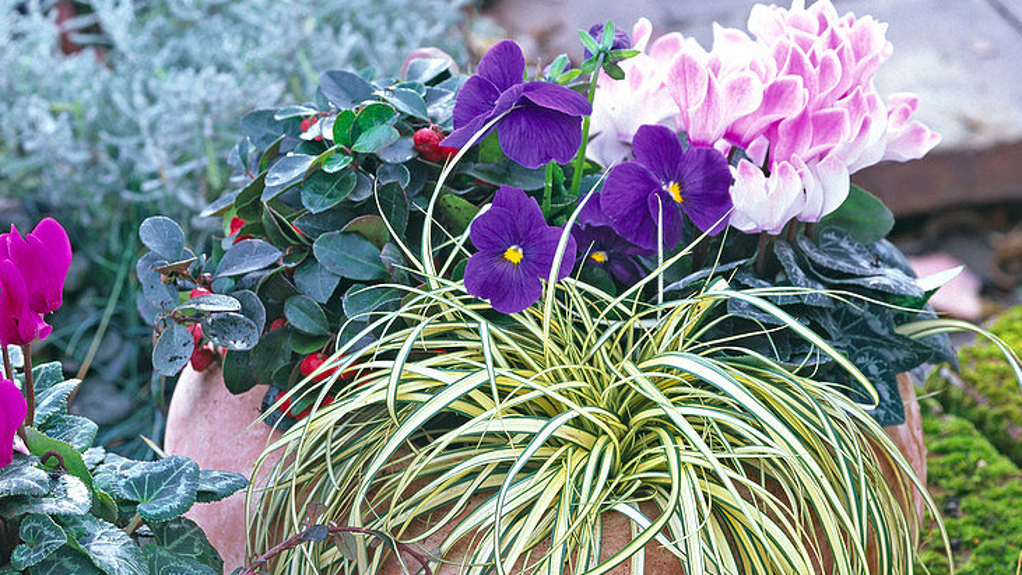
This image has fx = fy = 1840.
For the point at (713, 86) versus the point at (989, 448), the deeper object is the point at (989, 448).
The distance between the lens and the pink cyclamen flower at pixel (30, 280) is 58.1 cm.
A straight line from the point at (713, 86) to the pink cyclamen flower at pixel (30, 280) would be 25.3 cm long.
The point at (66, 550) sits 61.9 cm from the camera.
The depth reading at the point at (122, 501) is 65.3 cm.
